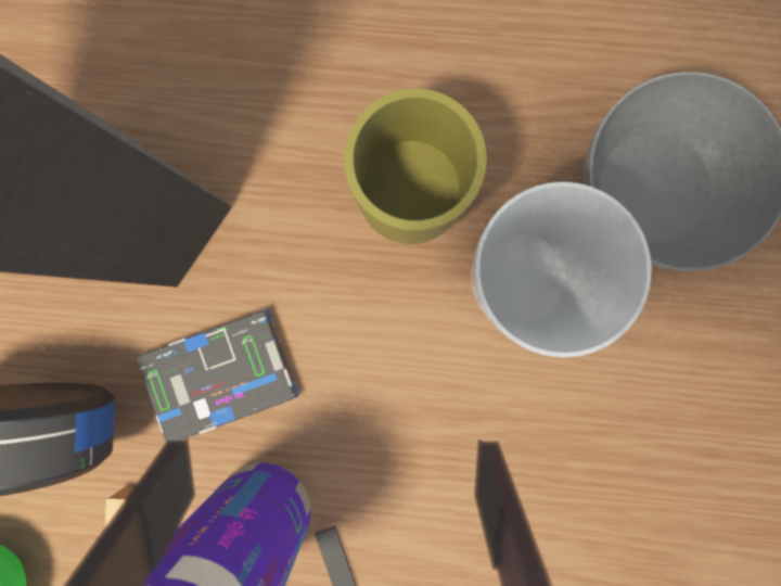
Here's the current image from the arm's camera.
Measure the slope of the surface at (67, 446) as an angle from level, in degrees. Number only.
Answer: 64
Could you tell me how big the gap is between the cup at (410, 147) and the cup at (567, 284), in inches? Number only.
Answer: 0.5
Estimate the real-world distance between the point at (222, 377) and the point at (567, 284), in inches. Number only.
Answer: 7.6
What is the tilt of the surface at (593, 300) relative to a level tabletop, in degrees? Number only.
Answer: 82
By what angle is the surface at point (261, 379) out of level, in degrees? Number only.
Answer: 0
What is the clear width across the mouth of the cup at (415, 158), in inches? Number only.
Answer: 2.1
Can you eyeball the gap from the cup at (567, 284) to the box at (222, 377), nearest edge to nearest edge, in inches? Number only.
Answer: 4.2
